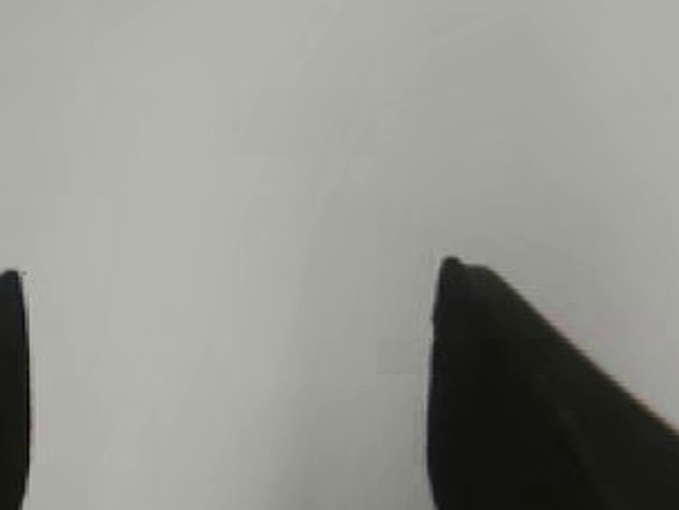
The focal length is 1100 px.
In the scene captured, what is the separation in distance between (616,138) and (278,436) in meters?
0.155

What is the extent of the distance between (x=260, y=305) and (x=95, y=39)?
0.423ft

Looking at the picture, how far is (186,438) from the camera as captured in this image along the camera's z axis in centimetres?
34.7

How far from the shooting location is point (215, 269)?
14.61 inches

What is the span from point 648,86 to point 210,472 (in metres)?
0.201

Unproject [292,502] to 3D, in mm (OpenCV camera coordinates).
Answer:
(-15, 72, 339)

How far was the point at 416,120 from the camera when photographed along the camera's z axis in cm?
39.5

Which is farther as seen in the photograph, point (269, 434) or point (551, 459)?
point (269, 434)

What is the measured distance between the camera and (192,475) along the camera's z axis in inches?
13.47

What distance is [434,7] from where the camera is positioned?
1.365 ft

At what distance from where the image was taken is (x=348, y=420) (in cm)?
34.9

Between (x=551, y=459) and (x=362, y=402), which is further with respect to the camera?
(x=362, y=402)

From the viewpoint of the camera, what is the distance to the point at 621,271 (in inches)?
14.51

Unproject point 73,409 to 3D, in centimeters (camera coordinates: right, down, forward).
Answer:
(-8.4, 4.9, 35.1)

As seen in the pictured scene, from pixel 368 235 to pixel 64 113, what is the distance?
0.401 ft

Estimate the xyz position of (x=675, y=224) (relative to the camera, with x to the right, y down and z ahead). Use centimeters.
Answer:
(10.9, -1.1, 37.6)

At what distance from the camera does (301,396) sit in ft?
1.157

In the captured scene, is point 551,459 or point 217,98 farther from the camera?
point 217,98

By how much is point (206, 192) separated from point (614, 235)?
0.448 ft

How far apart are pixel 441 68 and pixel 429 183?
0.158 ft

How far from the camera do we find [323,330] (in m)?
0.362
